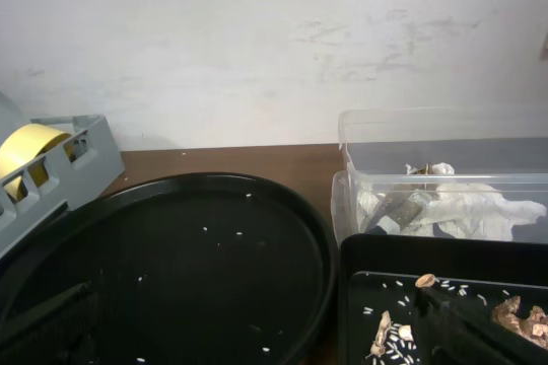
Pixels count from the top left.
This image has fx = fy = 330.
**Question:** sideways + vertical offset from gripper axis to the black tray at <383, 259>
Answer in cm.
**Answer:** right by 12.4 cm, down by 12.7 cm

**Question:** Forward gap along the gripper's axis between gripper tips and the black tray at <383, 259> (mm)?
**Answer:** approximately 185 mm

